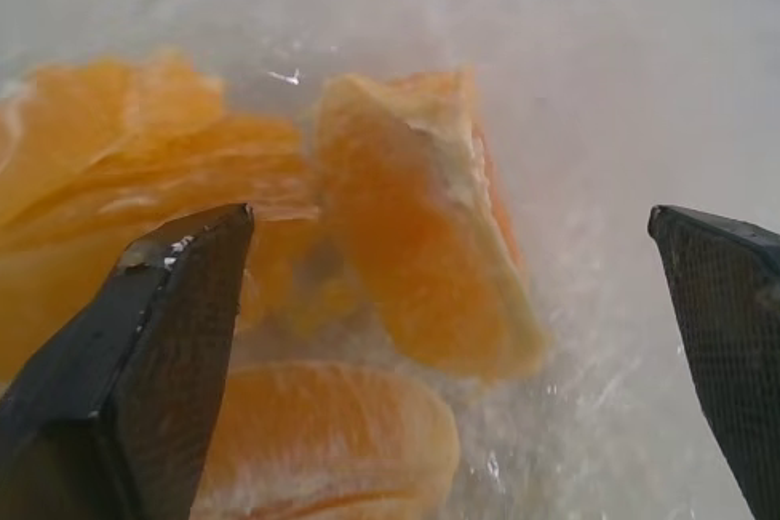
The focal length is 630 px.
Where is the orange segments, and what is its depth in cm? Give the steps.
Location: (421, 224)
Opposite edges: (374, 80), (460, 374)
Size in the image = √((460 - 374)² + (374 - 80)²) = 306 px
Actual size ≈ 5.5 cm
Depth = focal length × actual size / size in the image = 630 × 5.5 / 306 = 11.3 cm
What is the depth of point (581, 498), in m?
0.12
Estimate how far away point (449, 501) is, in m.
0.11
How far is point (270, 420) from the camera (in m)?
0.09
